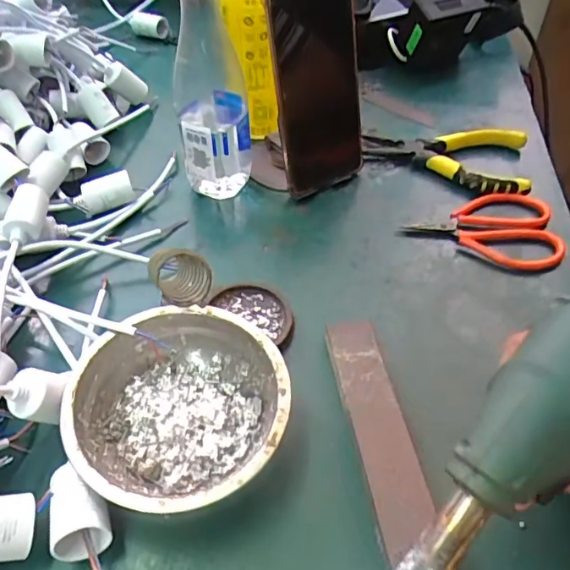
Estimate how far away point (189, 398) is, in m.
0.296
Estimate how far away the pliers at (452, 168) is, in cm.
46.9
